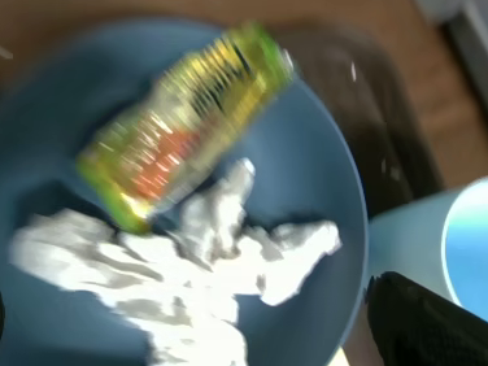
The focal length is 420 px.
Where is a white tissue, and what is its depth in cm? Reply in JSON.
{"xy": [169, 280], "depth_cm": 20.8}
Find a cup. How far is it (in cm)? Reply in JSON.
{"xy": [480, 242], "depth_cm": 22.6}
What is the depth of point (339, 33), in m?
0.30
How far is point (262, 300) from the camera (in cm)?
21.9
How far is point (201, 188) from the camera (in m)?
0.25
